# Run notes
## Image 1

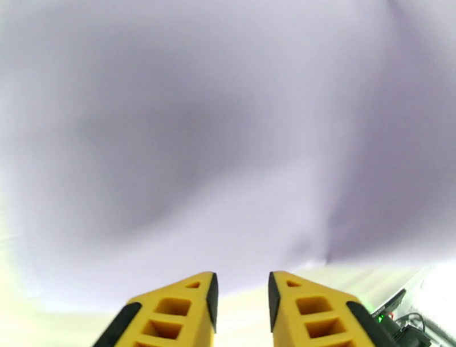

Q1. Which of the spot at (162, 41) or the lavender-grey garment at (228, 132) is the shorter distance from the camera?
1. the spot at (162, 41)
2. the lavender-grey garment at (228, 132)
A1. 1

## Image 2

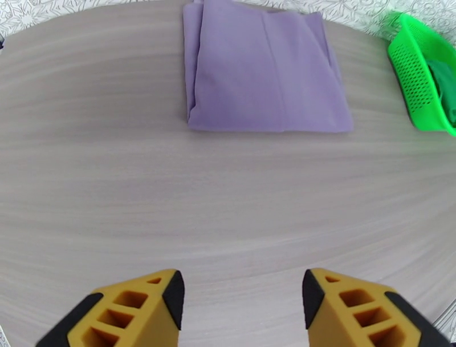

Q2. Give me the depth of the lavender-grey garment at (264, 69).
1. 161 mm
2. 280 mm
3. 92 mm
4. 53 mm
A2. 2

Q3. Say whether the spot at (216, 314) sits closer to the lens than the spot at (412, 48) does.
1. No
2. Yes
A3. 2

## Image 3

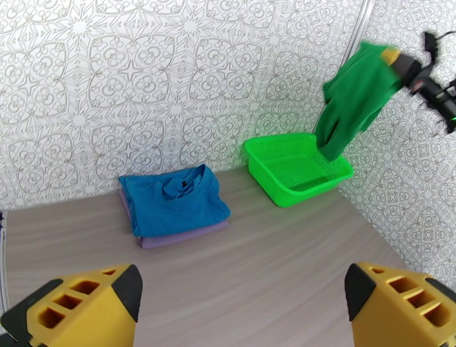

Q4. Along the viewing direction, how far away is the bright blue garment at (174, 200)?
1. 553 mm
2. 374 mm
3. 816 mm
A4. 1

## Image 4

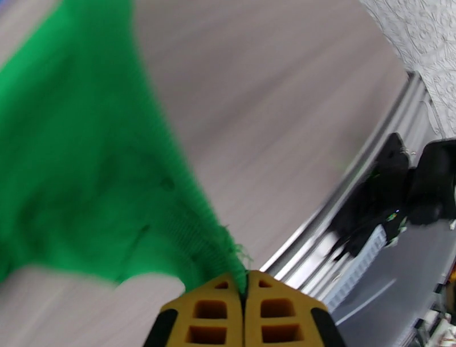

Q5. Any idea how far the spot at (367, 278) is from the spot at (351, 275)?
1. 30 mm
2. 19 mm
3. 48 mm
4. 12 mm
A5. 3

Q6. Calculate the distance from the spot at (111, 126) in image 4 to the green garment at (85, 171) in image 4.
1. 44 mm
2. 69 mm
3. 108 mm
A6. 1

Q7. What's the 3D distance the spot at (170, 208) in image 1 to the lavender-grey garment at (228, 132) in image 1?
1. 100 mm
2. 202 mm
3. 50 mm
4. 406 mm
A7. 3

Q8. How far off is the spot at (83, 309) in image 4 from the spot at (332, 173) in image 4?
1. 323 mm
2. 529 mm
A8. 1

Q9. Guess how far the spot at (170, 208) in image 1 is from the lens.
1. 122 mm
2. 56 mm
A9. 1

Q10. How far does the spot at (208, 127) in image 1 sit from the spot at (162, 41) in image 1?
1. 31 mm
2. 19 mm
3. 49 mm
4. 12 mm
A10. 3

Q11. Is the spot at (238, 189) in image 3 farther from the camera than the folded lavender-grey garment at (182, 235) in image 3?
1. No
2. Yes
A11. 2

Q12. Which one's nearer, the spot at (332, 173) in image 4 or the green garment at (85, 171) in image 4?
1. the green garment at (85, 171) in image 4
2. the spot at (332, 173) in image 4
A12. 1

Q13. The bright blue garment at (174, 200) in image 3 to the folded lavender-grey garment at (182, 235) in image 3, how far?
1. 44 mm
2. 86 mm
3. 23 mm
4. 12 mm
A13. 2

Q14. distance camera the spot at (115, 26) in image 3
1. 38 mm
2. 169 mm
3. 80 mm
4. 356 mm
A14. 4

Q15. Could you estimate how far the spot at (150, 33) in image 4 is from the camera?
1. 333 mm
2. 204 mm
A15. 2

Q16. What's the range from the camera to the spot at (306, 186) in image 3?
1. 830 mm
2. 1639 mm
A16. 1

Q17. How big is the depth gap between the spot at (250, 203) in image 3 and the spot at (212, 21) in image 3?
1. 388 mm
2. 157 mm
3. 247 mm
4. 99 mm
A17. 3

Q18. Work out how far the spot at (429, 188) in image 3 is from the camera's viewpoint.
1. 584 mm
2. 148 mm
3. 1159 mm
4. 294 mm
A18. 1

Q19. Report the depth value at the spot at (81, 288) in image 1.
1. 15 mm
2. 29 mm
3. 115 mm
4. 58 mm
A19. 3

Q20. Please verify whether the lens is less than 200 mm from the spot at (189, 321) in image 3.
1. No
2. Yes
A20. 1

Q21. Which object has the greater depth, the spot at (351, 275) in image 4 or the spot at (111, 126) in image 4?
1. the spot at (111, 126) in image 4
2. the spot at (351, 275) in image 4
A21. 2

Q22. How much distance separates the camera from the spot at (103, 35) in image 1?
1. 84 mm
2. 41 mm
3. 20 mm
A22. 1

